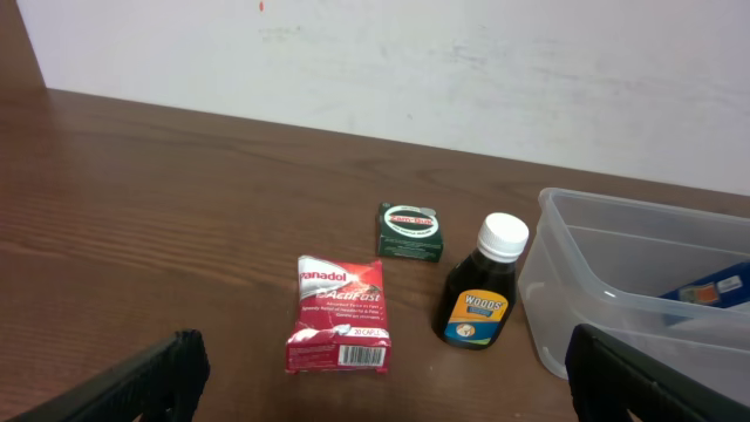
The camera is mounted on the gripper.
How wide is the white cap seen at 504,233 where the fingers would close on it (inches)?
1.1

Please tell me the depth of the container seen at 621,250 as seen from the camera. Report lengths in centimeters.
35.1

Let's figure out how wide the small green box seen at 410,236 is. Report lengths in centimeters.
6.1

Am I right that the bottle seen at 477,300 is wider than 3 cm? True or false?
True

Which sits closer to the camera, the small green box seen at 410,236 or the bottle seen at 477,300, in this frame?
bottle

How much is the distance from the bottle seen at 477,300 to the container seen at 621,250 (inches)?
7.1

